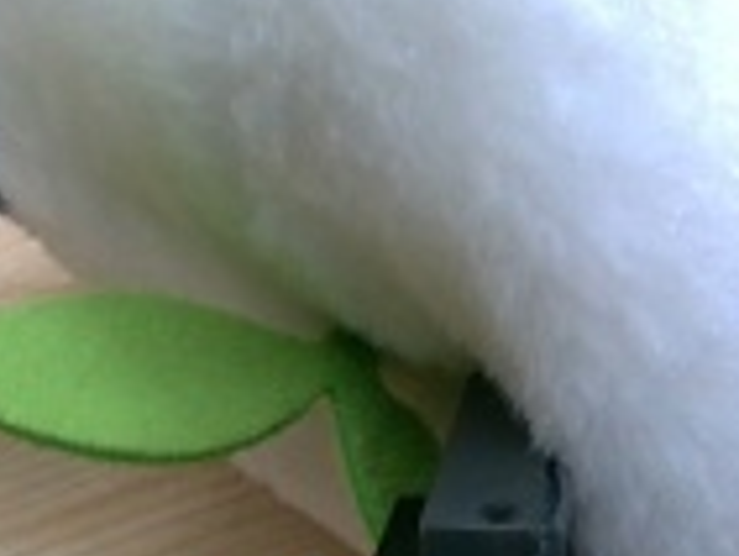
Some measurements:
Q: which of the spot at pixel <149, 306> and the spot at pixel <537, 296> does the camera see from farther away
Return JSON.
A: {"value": "spot at pixel <149, 306>"}
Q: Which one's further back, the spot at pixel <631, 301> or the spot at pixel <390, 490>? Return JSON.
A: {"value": "spot at pixel <390, 490>"}
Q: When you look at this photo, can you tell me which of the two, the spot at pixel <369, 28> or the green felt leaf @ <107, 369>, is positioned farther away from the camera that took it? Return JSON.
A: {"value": "green felt leaf @ <107, 369>"}
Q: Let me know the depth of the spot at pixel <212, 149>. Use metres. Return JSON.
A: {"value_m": 0.097}
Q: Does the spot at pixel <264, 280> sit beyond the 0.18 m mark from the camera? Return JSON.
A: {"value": false}
